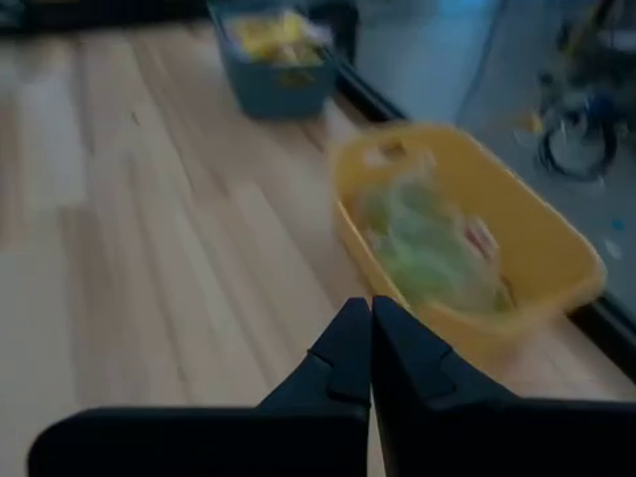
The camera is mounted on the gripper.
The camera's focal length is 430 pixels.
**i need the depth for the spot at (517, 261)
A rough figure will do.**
27 centimeters

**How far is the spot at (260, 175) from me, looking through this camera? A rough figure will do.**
34 centimeters

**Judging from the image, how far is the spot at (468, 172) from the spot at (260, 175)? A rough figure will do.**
16 centimeters

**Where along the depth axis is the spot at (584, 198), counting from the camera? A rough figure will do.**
173 centimeters

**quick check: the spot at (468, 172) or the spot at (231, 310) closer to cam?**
the spot at (231, 310)

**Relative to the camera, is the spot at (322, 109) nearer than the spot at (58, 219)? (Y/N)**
N

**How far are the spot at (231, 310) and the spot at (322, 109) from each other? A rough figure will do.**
23 centimeters

